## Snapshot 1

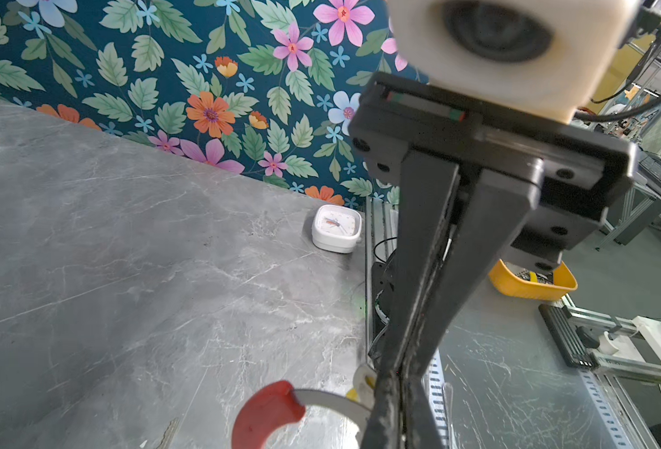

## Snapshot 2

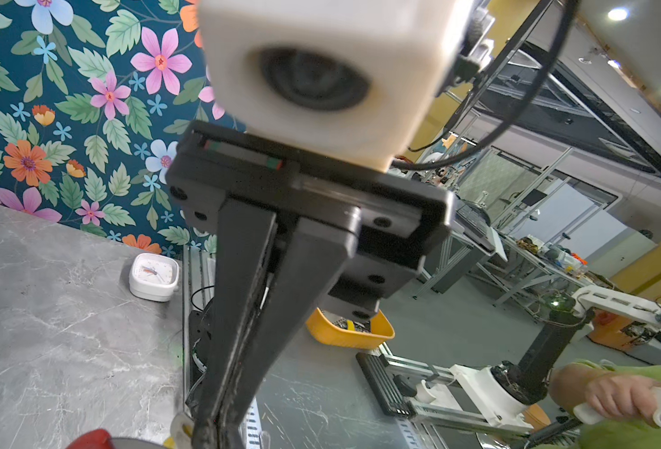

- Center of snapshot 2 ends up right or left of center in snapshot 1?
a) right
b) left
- a) right
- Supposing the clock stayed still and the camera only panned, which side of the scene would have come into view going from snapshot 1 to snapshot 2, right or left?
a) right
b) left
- a) right
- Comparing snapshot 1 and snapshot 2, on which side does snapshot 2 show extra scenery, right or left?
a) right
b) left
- a) right
